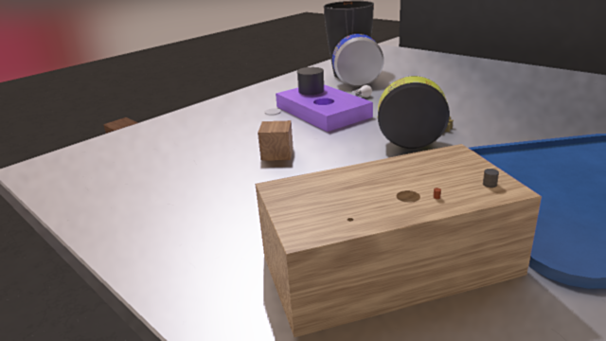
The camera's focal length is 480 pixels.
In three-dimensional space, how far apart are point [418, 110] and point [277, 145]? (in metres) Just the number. 0.174
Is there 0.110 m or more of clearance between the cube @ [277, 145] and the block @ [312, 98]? No.
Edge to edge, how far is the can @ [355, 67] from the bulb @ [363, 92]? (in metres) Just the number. 0.042
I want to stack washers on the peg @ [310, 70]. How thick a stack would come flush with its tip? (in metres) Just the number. 0.033
